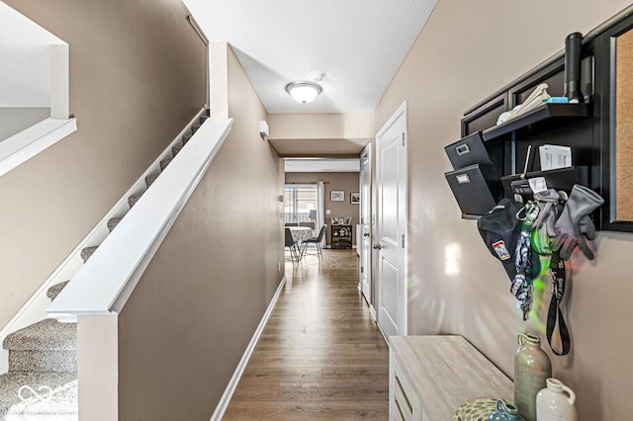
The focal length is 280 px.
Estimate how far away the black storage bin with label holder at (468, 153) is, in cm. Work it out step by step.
Opposite edges: (449, 160), (486, 147)
True size ≈ 15.0 cm
Size in pixels = √((486 - 449)² + (160 - 147)²) = 39 px
Depth = focal length · true size / size in pixels = 280 · 15.0 / 39 = 107.7 cm
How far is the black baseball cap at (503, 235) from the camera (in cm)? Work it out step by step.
Opposite edges: (519, 202), (510, 281)
True size ≈ 24.3 cm
Size in pixels = √((519 - 510)² + (281 - 202)²) = 80 px
Depth = focal length · true size / size in pixels = 280 · 24.3 / 80 = 85.0 cm
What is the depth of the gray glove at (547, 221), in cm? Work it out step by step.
Opposite edges: (546, 189), (546, 254)
True size ≈ 16.3 cm
Size in pixels = 254 - 189 = 65 px
Depth = focal length · true size / size in pixels = 280 · 16.3 / 65 = 70.2 cm
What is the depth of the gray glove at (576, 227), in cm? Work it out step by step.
Opposite edges: (578, 184), (567, 259)
True size ≈ 17.7 cm
Size in pixels = √((578 - 567)² + (259 - 184)²) = 76 px
Depth = focal length · true size / size in pixels = 280 · 17.7 / 76 = 65.2 cm
